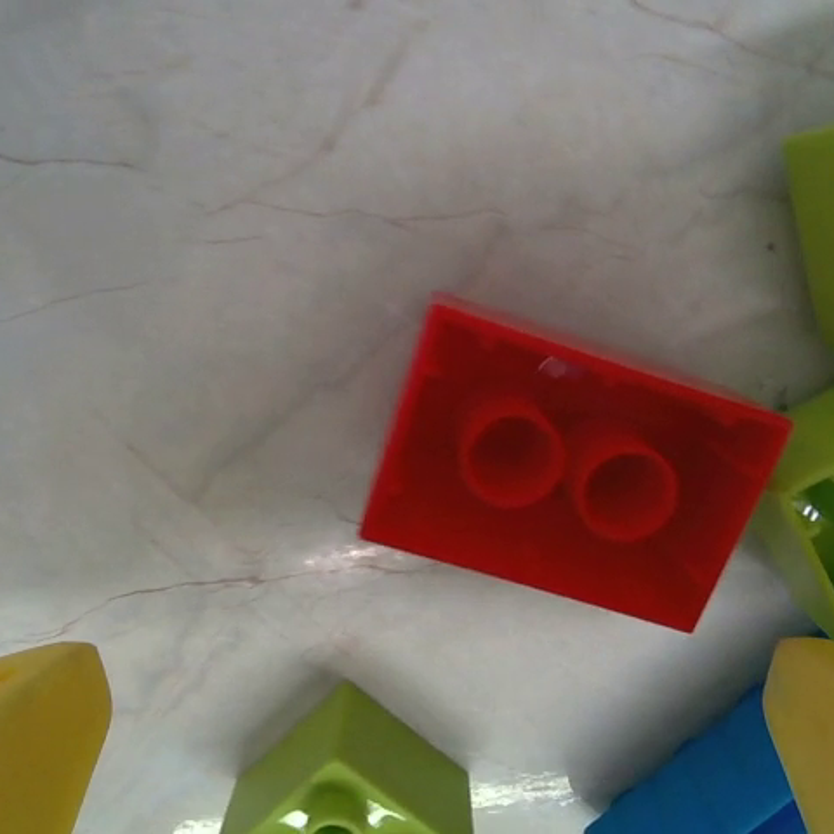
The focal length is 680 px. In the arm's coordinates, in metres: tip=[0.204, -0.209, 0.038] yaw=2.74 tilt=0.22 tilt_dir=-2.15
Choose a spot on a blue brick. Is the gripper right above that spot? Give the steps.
Blue brick: at (697, 796)
Going straight down, the gripper lands at: (428, 591)
Offset right in the picture ≈ 0.045 m
Offset up in the picture ≈ -0.033 m
Picture right, in the arm's axes = (cos(yaw), sin(yaw)) = (cos(2.74), sin(2.74)) = (-0.920, 0.391)
Picture up, in the arm's axes = (-sin(yaw), cos(yaw)) = (-0.391, -0.920)
Move = offset right × picture right + offset up × picture up = 0.045 × (-0.920, 0.391) + (-0.033) × (-0.391, -0.920) = (-0.028, 0.048) m
Goal = tip + move = (0.204, -0.209) + (-0.028, 0.048) = (0.176, -0.161) m
Distance to move = √((-0.028)² + 0.048²) = 0.056 m
Lined up (within 0.02 m)? 0.056 ≥ 0.02, so no
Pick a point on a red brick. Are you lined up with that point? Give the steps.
Red brick: at (572, 459)
Going straight down, the gripper lands at: (428, 591)
Offset right in the picture ≈ 0.019 m
Offset up in the picture ≈ 0.029 m
Picture right, in the arm's axes = (cos(yaw), sin(yaw)) = (cos(2.74), sin(2.74)) = (-0.920, 0.391)
Picture up, in the arm's axes = (-sin(yaw), cos(yaw)) = (-0.391, -0.920)
Move = offset right × picture right + offset up × picture up = 0.019 × (-0.920, 0.391) + 0.029 × (-0.391, -0.920) = (-0.029, -0.019) m
Goal = tip + move = (0.204, -0.209) + (-0.029, -0.019) = (0.175, -0.228) m
Distance to move = √((-0.029)² + (-0.019)²) = 0.035 m
Lined up (within 0.02 m)? 0.035 ≥ 0.02, so no
